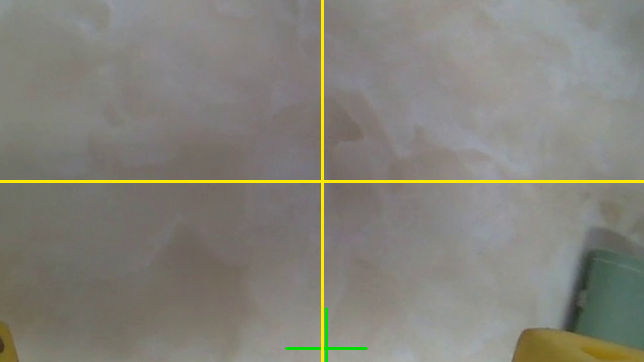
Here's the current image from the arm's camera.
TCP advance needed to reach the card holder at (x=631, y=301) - 2 inches
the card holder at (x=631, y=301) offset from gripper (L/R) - right 4 inches
